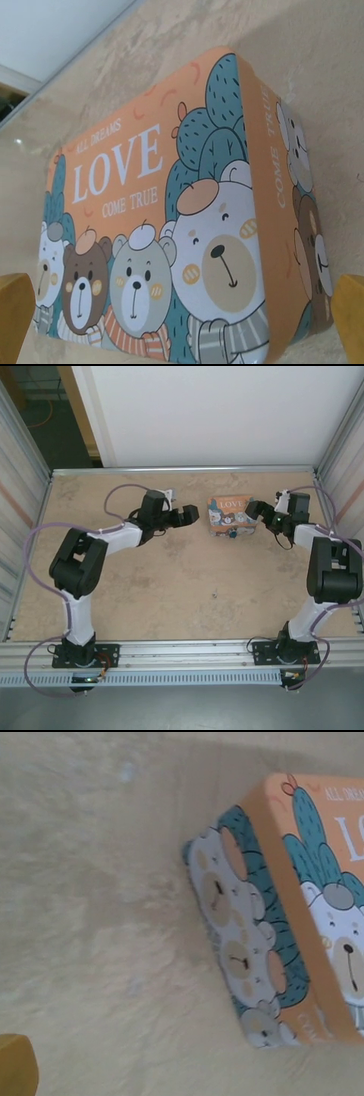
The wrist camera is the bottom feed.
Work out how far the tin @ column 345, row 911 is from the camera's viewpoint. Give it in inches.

7.2 inches

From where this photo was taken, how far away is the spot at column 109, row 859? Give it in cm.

21.2 centimeters

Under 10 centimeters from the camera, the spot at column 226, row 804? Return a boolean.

false

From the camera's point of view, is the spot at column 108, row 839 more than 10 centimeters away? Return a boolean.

true

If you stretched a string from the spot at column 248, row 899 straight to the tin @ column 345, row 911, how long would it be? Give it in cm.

4.6 centimeters

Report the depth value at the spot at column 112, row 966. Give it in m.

0.197 meters

